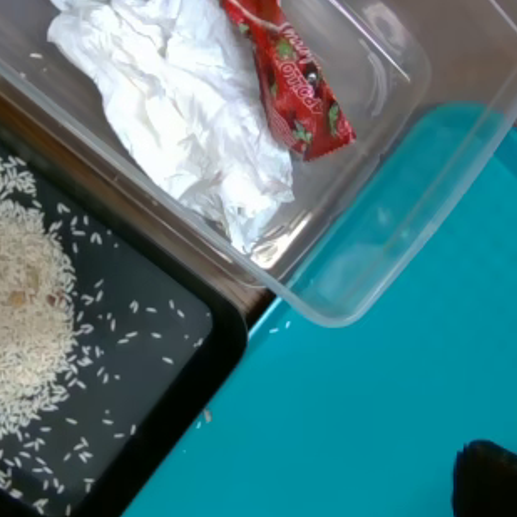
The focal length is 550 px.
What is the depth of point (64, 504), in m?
0.338
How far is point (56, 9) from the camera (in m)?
0.304
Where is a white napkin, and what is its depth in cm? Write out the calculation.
Location: (153, 40)
Opposite edges: (121, 138), (250, 48)
Span in pixels = √((250 - 121)² + (138 - 48)²) = 157 px
True span ≈ 8.7 cm
Depth = focal length × true span / span in pixels = 550 × 8.7 / 157 = 30.5 cm
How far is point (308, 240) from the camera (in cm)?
34.1
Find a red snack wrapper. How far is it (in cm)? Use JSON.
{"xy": [313, 131], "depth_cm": 28.8}
